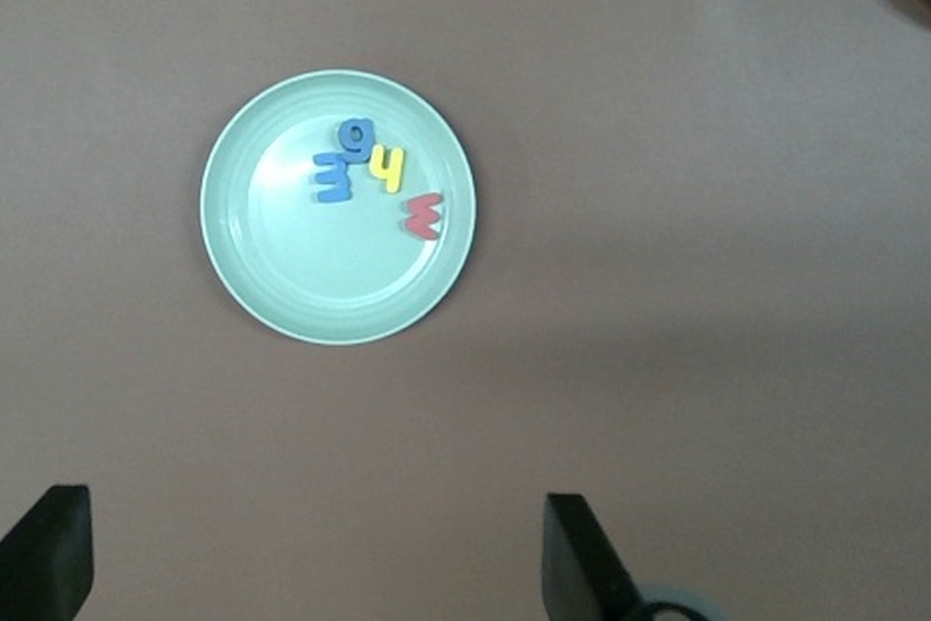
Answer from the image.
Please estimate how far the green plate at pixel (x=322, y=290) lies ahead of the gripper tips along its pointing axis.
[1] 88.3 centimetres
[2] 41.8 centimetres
[2] 41.8 centimetres
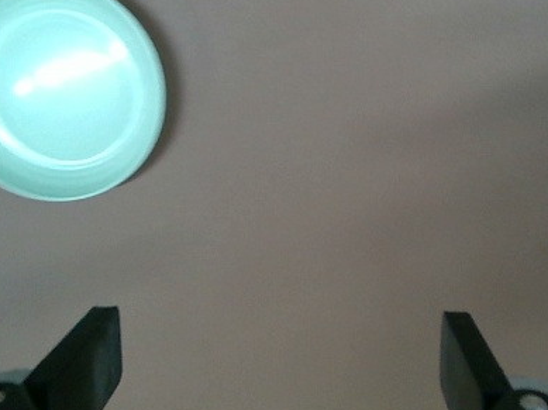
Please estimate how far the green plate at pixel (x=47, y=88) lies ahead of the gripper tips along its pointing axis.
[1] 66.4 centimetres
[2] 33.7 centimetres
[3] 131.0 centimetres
[2] 33.7 centimetres
